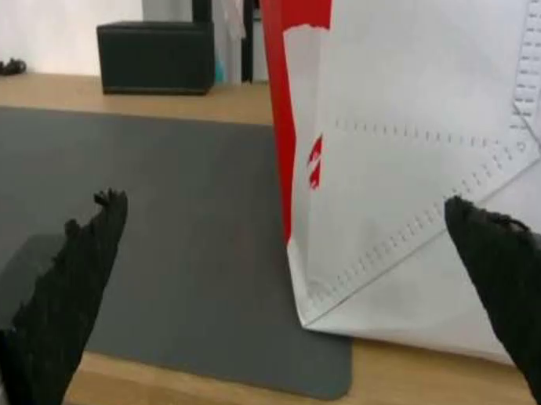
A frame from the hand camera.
> Estimate how far point column 459, row 339 lies from point column 55, row 394 in the physical scene. Use inches.
Approximately 7.9 inches
> Checking: how far is the black tissue box at column 155, row 56 from my camera right now? Use inches.
Approximately 27.8 inches
> Can you see whether point column 55, row 394 or point column 538, row 218 is farther from the camera?
Point column 538, row 218
> How far does the camera sit from point column 521, row 29? Use inches.
Approximately 6.7 inches
> If I'm looking through this camera, how far away is point column 521, row 137? Use inches.
Approximately 7.1 inches
> Find the depth of point column 209, row 227. Use inches.
Approximately 13.5 inches
> Give me the depth of point column 452, row 114. Use inches.
Approximately 7.3 inches
